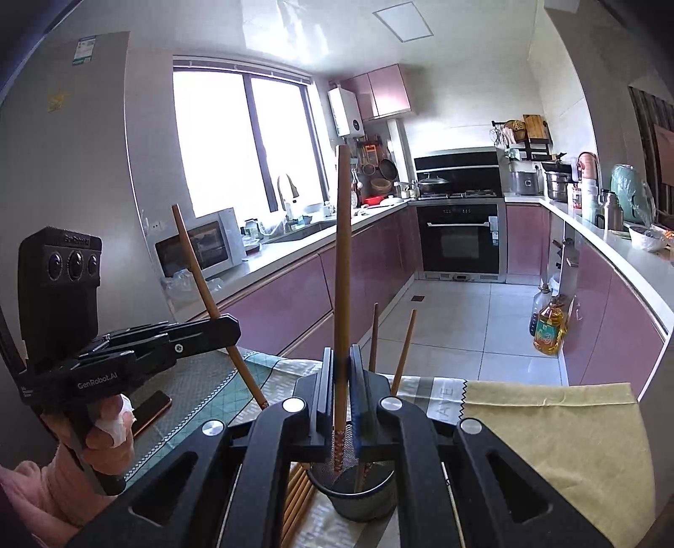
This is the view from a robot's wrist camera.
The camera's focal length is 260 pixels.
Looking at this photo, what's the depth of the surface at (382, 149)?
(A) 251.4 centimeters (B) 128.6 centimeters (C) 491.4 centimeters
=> A
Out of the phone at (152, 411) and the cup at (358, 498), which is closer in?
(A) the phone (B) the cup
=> B
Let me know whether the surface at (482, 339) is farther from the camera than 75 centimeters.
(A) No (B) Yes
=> B
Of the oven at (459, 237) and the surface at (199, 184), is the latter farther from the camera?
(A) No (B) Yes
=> A
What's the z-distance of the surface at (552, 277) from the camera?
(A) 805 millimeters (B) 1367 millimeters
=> B
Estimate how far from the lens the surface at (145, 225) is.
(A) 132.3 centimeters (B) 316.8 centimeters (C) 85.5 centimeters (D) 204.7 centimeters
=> C
